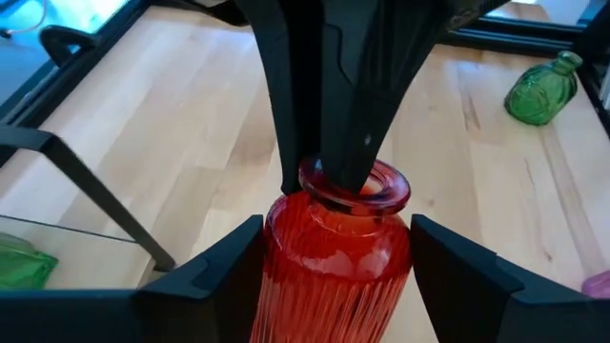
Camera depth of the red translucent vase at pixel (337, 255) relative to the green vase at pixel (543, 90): closer.
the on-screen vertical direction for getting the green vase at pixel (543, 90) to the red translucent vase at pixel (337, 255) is down
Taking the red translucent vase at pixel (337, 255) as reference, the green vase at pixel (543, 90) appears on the right side in the photo.
